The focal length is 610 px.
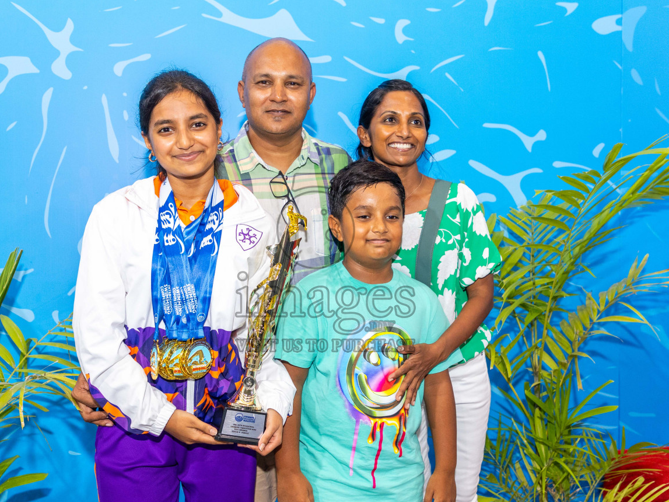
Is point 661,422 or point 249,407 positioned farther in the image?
point 661,422

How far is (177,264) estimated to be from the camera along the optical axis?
1362 mm

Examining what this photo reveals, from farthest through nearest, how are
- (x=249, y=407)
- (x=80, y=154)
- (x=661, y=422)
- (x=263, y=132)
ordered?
(x=661, y=422) → (x=80, y=154) → (x=263, y=132) → (x=249, y=407)

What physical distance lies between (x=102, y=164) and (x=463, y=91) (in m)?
1.36

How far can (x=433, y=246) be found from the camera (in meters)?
1.72

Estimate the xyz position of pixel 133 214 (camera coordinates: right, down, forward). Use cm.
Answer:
(-45, -8, 137)

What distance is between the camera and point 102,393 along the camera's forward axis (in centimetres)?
130

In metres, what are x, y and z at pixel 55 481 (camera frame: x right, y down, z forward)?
(-1.01, 0.83, 2.17)

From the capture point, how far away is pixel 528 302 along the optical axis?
6.93ft

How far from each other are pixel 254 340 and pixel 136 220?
379mm

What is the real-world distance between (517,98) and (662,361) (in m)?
1.29

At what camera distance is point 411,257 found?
68.1 inches

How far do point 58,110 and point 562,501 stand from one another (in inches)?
88.9

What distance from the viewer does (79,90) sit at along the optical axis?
2.09 meters

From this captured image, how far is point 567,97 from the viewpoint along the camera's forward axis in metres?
2.45

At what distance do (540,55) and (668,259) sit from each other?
101cm

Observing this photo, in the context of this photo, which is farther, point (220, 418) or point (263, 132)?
point (263, 132)

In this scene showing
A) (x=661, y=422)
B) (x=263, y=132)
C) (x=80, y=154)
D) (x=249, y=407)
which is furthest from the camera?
(x=661, y=422)

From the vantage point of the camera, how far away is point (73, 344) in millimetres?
2113

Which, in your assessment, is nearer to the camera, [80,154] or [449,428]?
[449,428]

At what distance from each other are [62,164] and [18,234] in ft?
0.94

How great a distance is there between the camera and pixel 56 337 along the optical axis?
7.05ft

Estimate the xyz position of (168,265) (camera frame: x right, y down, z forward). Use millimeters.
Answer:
(-372, 34, 1356)
